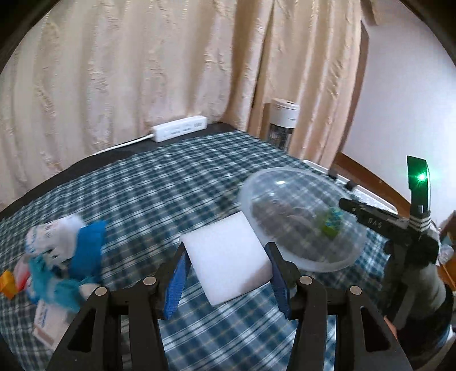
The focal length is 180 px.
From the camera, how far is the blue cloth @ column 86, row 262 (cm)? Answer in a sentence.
Measured from the camera, the blue cloth @ column 86, row 262 is 16 cm away.
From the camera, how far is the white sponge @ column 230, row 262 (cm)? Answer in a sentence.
Measured from the camera, the white sponge @ column 230, row 262 is 10 cm away.
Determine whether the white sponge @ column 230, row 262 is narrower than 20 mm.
no
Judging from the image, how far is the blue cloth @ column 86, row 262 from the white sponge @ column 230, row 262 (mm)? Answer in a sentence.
The straight-line distance between the blue cloth @ column 86, row 262 and the white sponge @ column 230, row 262 is 202 mm.
